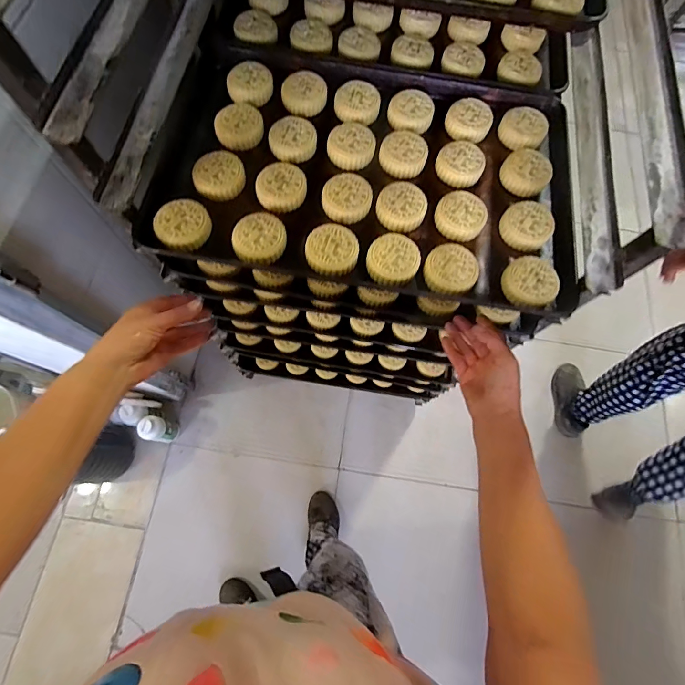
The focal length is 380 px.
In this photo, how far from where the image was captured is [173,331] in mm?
493

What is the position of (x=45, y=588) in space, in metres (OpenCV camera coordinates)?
(-0.908, 0.752, 1.150)

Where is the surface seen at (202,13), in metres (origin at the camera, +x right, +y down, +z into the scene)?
(-0.201, -0.473, 0.540)

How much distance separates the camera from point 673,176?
14.45 inches

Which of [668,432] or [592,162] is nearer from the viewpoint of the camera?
[592,162]

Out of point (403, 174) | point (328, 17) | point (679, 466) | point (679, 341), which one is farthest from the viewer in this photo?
point (679, 466)

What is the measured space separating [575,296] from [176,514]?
1.315 m

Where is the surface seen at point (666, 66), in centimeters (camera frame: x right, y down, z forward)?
(35.2, -30.0, 40.8)

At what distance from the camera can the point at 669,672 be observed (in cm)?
122.9

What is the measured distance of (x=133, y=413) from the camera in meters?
1.154

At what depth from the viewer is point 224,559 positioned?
1.239 m

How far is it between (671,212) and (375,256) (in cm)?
30.6

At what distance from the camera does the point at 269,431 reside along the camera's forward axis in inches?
52.64

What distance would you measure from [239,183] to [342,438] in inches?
39.20

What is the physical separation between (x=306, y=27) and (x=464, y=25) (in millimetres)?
283

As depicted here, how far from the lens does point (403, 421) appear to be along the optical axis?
1351 millimetres

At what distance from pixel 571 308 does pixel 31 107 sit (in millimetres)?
629

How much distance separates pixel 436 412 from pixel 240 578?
33.25 inches

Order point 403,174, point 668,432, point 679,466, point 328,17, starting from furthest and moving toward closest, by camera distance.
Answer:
point 668,432, point 679,466, point 328,17, point 403,174

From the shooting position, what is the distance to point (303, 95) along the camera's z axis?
598mm

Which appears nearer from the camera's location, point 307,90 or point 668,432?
point 307,90

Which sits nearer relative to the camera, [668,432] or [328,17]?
[328,17]

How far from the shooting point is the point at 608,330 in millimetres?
1496
